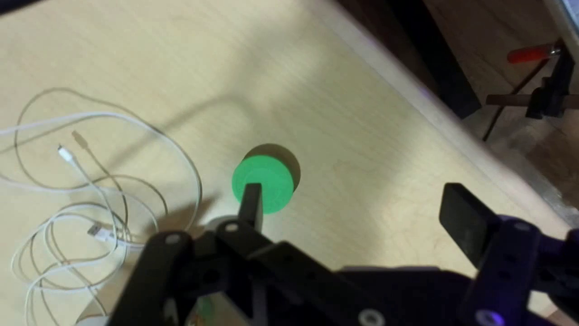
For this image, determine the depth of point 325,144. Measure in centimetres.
37.5 cm
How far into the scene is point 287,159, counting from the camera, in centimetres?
37.7 cm
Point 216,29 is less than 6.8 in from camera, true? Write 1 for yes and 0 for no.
0
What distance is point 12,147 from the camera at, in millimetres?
405 mm
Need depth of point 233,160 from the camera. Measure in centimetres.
38.8 cm
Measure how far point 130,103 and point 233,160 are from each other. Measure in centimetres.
13.3 cm
